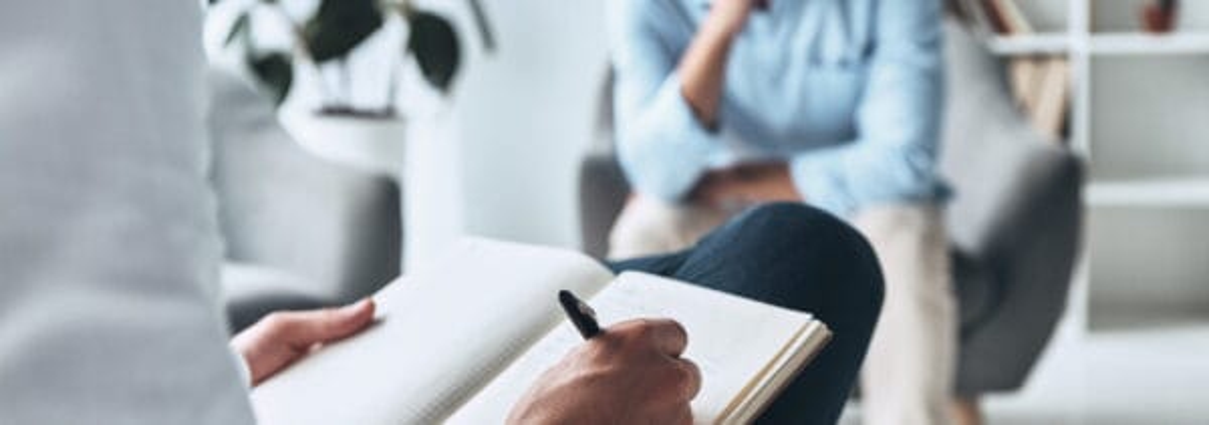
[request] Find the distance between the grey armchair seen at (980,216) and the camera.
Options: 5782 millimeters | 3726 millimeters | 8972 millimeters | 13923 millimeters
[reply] 3726 millimeters
